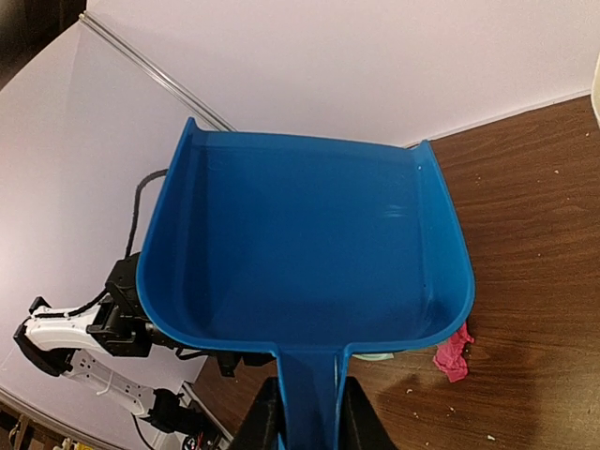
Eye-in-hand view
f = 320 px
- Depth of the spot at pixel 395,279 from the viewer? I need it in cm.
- Depth: 12.7 centimetres.
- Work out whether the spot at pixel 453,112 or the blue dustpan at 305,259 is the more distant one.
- The spot at pixel 453,112 is further.
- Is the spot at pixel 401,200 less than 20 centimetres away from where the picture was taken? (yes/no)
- yes
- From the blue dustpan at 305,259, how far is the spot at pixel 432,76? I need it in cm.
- Roughly 54.9 centimetres.
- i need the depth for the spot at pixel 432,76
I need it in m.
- Depth: 0.526 metres.
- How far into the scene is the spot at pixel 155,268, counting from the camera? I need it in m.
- The depth is 0.100 metres.
